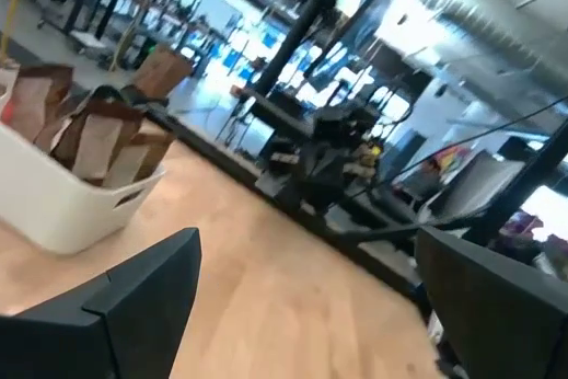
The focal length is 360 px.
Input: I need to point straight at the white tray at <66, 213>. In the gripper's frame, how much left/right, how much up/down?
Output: 18.3 centimeters to the left; 6.7 centimeters down
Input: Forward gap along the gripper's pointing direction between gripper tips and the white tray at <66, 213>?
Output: About 17.1 centimeters
